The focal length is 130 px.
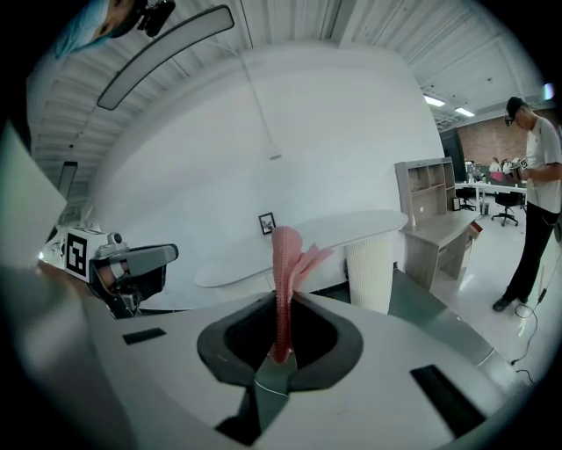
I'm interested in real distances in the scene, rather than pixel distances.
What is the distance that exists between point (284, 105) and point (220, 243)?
1272 millimetres

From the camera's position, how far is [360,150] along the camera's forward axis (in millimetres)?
916

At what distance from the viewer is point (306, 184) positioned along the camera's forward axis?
3.207ft

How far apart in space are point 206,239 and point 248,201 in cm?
51.3

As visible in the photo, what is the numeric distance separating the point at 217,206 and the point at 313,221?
2.555ft

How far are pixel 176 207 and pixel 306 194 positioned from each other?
115.4 centimetres

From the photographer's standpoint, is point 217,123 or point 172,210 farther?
point 172,210

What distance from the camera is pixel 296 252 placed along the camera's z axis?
0.11 meters

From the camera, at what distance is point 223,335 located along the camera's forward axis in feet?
0.15

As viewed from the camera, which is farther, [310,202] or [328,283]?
[328,283]

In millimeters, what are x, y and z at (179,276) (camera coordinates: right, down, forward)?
(-1106, 555, 1139)

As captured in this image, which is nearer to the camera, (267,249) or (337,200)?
(267,249)

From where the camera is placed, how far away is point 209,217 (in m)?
1.03

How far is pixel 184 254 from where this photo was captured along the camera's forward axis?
1.09 metres

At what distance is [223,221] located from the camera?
1034mm

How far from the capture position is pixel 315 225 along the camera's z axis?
2.851 ft

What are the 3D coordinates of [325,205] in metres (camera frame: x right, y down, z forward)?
(0.325, -0.148, 1.006)
